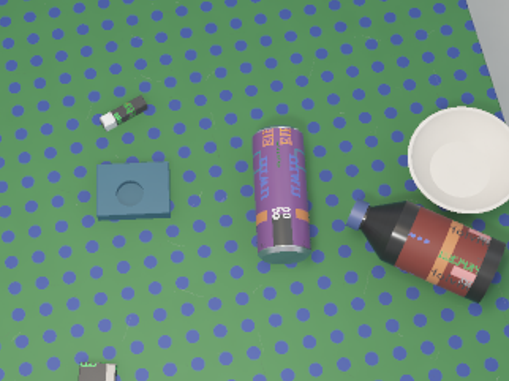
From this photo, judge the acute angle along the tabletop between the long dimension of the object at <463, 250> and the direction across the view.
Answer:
25 degrees
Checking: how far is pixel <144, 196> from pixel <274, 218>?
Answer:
140 mm
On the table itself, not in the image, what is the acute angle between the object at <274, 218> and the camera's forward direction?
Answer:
5 degrees
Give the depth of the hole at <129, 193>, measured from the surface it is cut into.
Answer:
7 mm
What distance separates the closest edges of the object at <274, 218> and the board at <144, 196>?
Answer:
87 mm
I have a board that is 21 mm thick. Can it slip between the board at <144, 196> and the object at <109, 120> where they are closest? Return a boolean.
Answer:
True
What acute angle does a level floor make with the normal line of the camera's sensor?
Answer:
70 degrees
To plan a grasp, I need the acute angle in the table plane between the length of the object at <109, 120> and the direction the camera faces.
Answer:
56 degrees
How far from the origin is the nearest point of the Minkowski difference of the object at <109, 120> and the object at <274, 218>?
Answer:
120 mm
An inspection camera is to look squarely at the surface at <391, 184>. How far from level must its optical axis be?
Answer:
90 degrees
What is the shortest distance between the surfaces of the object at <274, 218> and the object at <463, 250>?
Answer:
36 mm
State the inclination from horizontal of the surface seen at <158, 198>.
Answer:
0 degrees
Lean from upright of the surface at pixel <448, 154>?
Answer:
89 degrees
